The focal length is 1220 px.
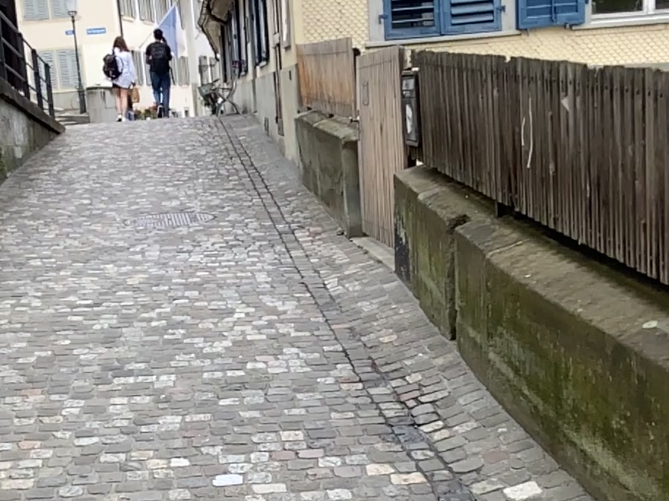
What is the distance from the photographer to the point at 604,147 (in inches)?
149

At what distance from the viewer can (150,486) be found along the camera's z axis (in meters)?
3.99

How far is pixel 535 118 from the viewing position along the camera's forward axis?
448 cm

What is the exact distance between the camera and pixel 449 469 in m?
4.05

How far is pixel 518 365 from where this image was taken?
14.3 ft

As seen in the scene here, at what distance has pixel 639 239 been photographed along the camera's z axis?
3.53 m

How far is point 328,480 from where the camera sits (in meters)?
4.01
